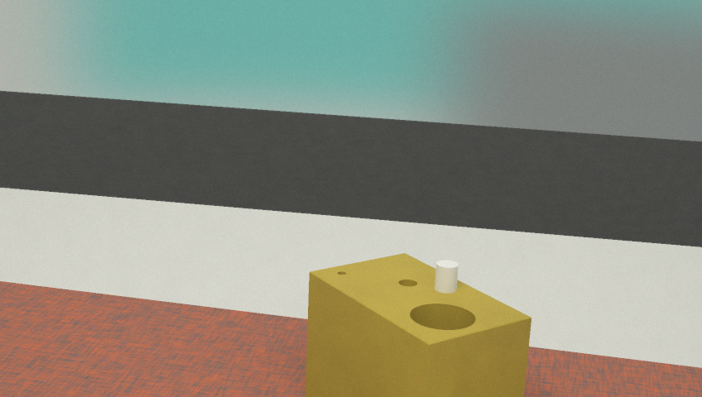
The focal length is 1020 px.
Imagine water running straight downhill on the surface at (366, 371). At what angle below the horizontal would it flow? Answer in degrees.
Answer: 90 deg
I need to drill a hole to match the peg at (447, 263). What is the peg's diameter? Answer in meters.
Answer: 0.011 m
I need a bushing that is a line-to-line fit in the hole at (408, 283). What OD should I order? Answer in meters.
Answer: 0.009 m
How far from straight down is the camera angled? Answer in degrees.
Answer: 73 deg
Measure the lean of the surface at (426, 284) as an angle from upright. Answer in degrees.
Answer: 90 deg
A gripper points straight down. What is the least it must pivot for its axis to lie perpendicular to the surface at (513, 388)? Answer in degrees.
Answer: 90 deg
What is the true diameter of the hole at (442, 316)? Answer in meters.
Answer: 0.030 m
